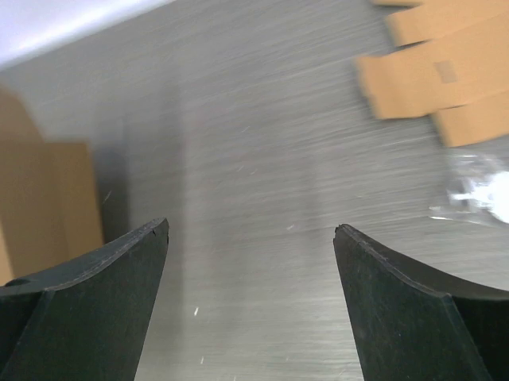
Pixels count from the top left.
[INFO] gripper lateral delta to the box at [451, 78]: 9.0 inches to the right
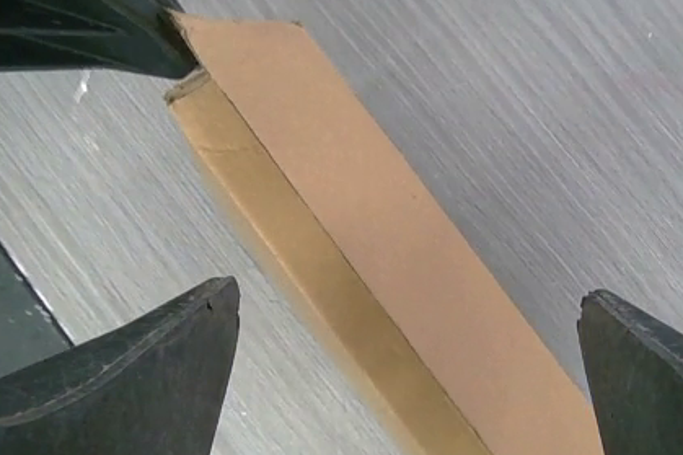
[INFO] gripper lateral delta to the box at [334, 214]: 1.0 inches to the left
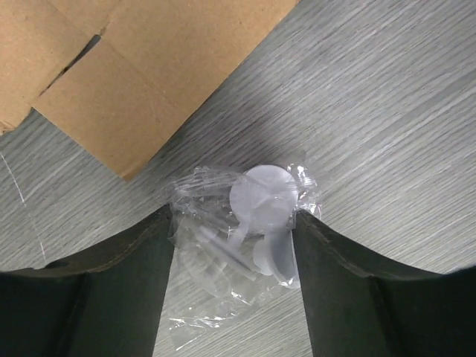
[INFO] gripper lateral delta to the box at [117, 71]: 1.8 inches to the left
